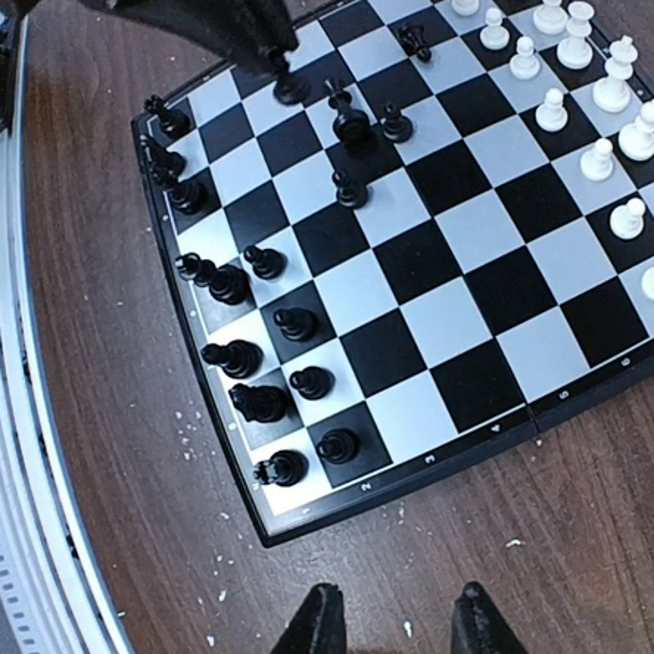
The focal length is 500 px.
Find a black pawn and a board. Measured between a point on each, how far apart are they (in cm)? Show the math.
Black pawn: pixel (314, 380), depth ≈ 22.4 cm
Board: pixel (480, 307), depth ≈ 22.0 cm
Gap across the image ≈ 8.1 cm
Depth gap = 22.4 - 22.0 = 0.4 cm
Distance = √(gap across the image² + depth gap²) = √(8.1² + 0.4²) = 8.1 cm
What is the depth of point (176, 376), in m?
0.266
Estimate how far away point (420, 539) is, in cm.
22.6
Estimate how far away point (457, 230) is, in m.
0.227
